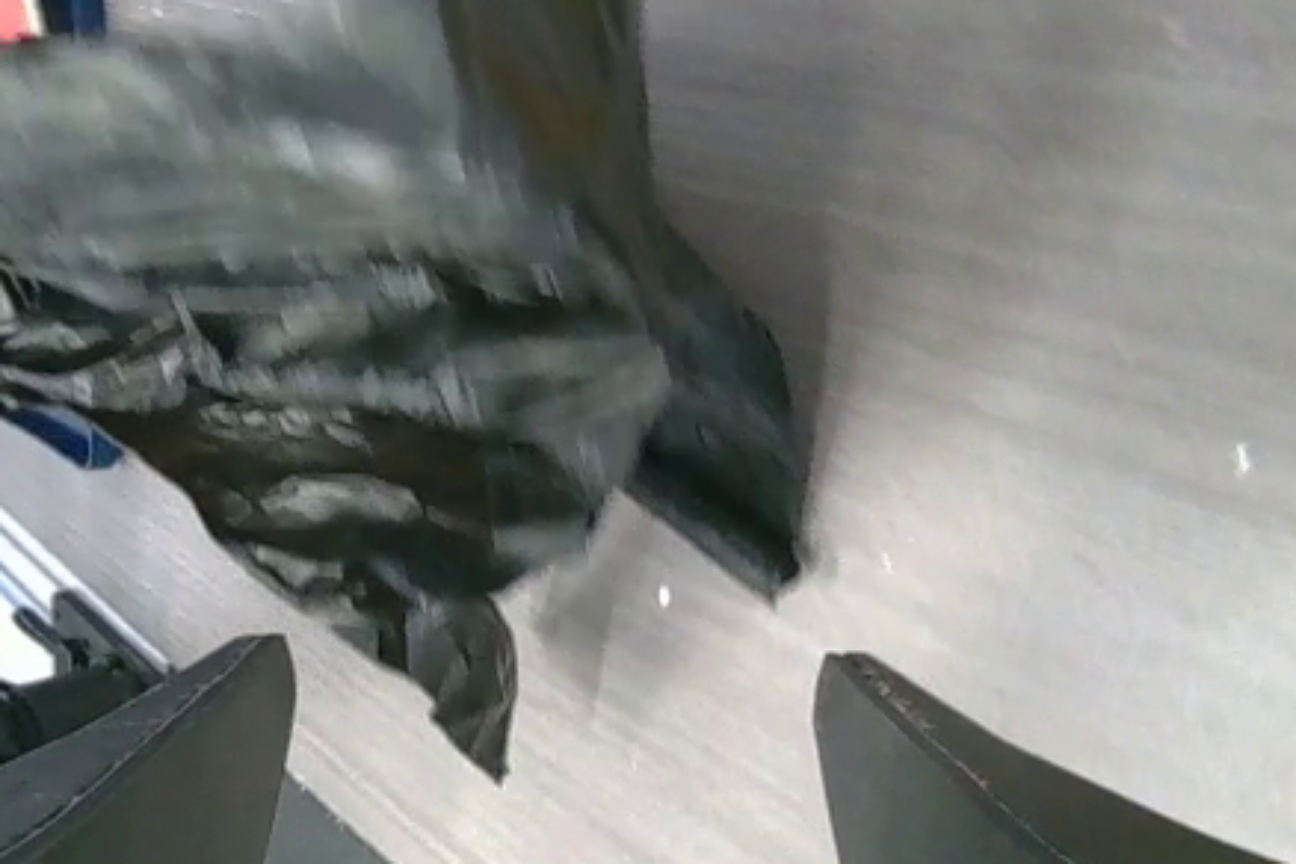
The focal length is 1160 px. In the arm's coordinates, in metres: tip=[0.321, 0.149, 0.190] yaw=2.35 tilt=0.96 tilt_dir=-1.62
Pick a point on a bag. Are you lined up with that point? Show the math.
Bag: pixel (495, 315)
Going straight down, the gripper lands at: (1079, 489)
Error right in the picture ≈ -0.071 m
Error up in the picture ≈ 0.041 m
Picture right, in the arm's axes = (cos(yaw), sin(yaw)) = (cos(2.35), sin(2.35)) = (-0.703, 0.711)
Picture up, in the arm's axes = (-sin(yaw), cos(yaw)) = (-0.711, -0.703)
Move = error right × picture right + error up × picture up = -0.071 × (-0.703, 0.711) + 0.041 × (-0.711, -0.703) = (0.021, -0.079) m
Target = tip + move = (0.321, 0.149) + (0.021, -0.079) = (0.342, 0.070) m
Distance to move = √(0.021² + (-0.079)²) = 0.082 m
Lined up (within 0.02 m)? 0.082 ≥ 0.02, so no
